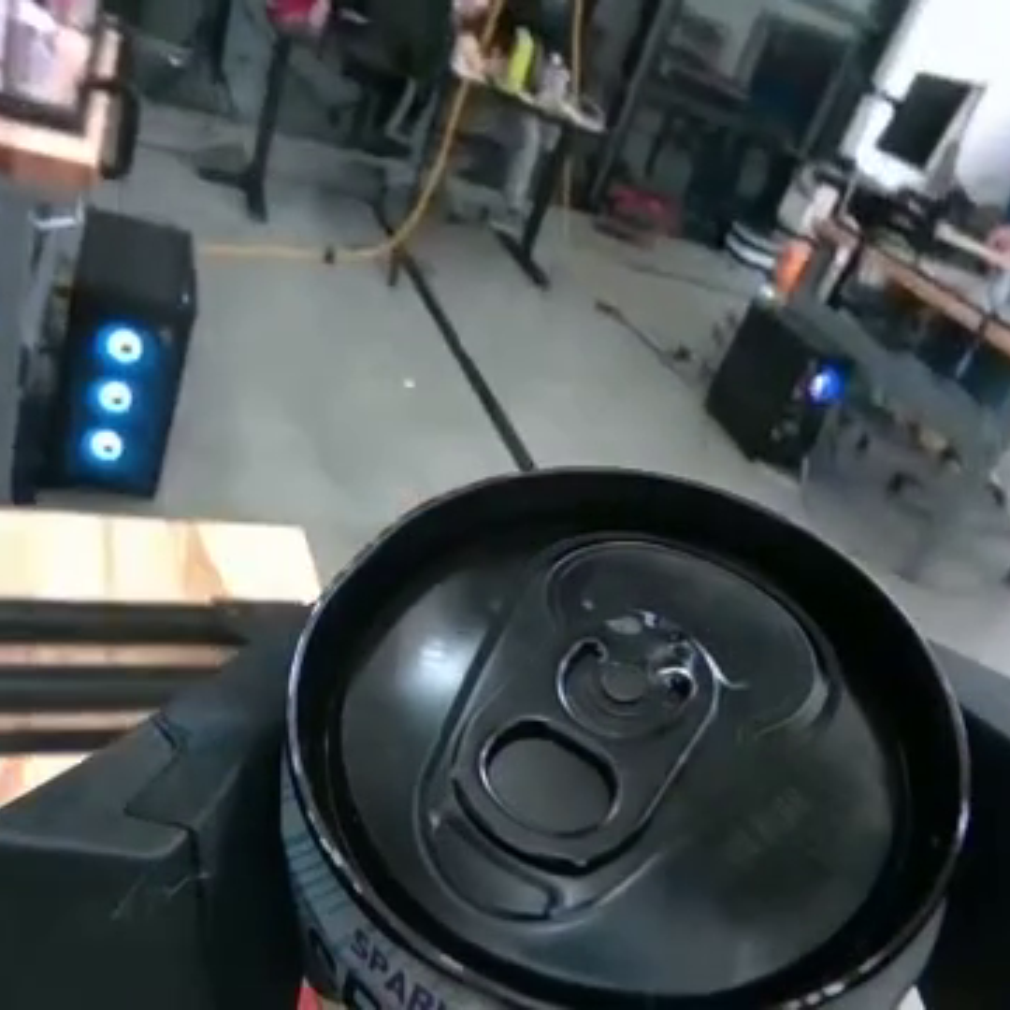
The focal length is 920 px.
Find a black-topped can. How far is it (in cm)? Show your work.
Pixel: (627, 772)
Edge pixels: (290, 740), (963, 740)
Apparent size = 963 - 290 = 673 px
Physical size ≈ 5.7 cm
Distance = focal length * physical size / apparent size = 920 * 5.7 / 673 = 7.8 cm
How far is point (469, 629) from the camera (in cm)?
8.6
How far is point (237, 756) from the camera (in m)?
0.069
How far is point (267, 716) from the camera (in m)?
0.077
